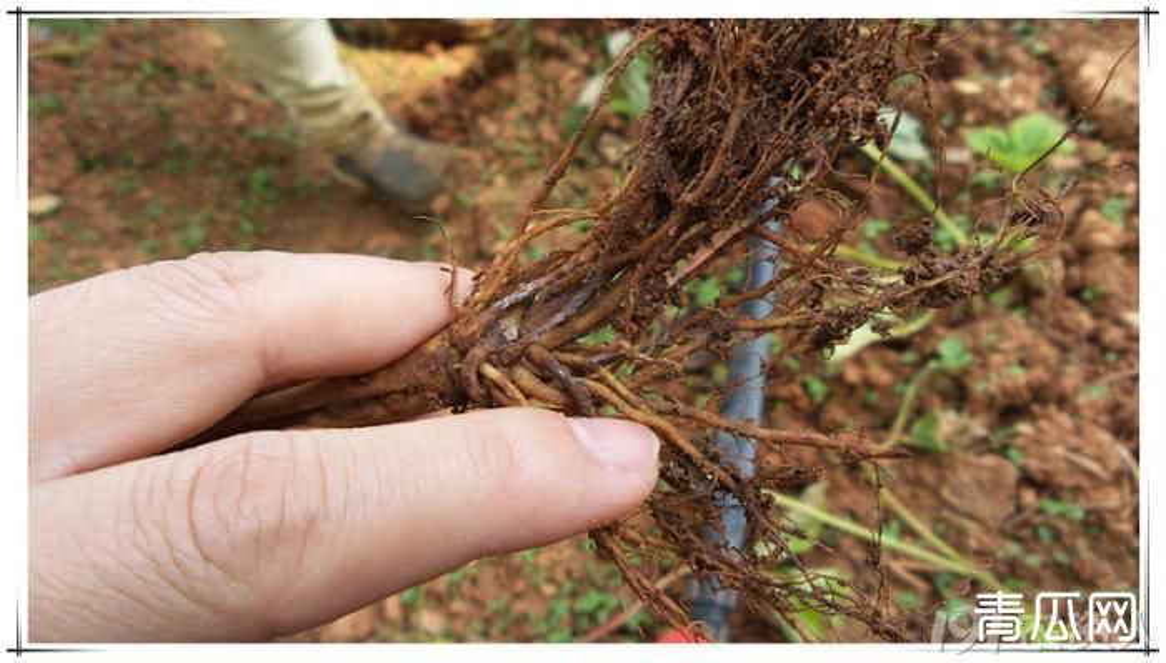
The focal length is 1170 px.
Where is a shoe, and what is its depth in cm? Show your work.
Location: (397, 167)
Endpoints: (333, 162), (447, 172)
Size in pixels = √((447 - 333)² + (172 - 162)²) = 114 px
Physical size ≈ 12.0 cm
Depth = focal length × physical size / size in pixels = 1170 × 12.0 / 114 = 123.2 cm
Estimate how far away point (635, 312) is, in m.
0.654
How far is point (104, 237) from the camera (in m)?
1.244
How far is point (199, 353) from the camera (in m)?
0.622
